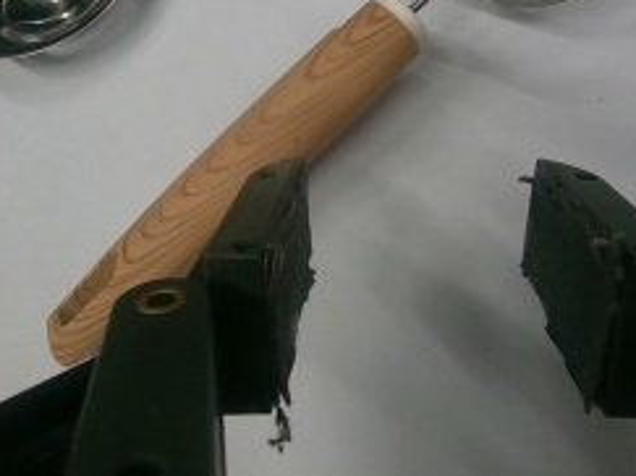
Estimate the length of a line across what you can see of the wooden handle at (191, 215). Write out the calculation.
Real span ≈ 12.0 cm
Endpoints: (50, 347), (410, 12)
Span in the image = √((410 - 50)² + (347 - 12)²) = 492 px
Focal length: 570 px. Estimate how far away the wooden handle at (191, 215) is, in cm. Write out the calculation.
Depth = focal length · real span / span in the image = 570 · 12.0 / 492 = 13.9 cm
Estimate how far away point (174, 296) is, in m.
0.070
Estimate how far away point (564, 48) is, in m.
0.156
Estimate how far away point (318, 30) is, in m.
0.178
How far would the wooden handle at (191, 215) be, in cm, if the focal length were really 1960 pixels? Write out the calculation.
Depth = focal length · real span / span in the image = 1960 · 12.0 / 492 = 47.8 cm
